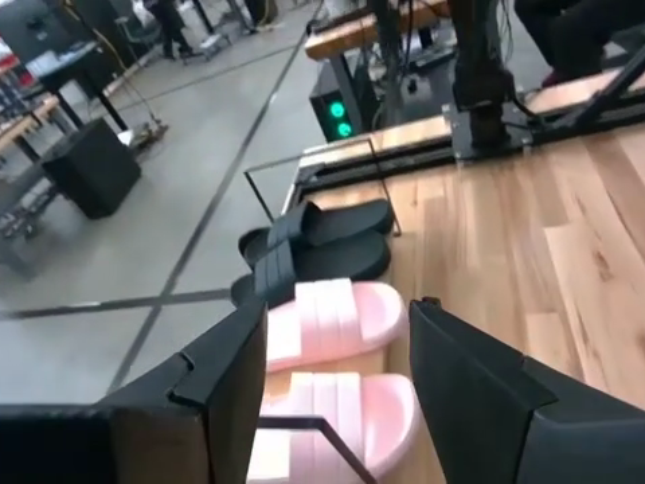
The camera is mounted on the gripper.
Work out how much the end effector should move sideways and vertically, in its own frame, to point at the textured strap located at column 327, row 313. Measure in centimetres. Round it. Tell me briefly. The gripper should go 1 cm right and 19 cm down.
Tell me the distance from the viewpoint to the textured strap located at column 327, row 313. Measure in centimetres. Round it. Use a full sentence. From where the picture was taken, the textured strap located at column 327, row 313 is about 51 cm away.
